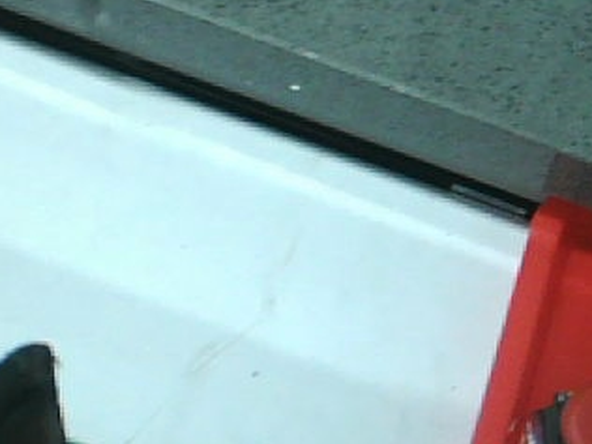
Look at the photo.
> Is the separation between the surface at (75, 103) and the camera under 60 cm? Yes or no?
yes
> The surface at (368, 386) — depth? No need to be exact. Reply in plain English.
Roughly 42 cm.
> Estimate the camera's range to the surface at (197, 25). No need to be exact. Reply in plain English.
I'd say 39 cm.
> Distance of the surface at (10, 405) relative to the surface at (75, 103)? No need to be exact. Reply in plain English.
roughly 39 cm
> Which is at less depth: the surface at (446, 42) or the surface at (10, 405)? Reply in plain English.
It's the surface at (10, 405).
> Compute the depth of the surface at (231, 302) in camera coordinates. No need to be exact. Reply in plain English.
Approximately 43 cm.
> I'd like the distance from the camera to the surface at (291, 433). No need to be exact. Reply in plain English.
That's 41 cm.
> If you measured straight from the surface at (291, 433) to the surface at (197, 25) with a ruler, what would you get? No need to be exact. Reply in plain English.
About 18 cm apart.
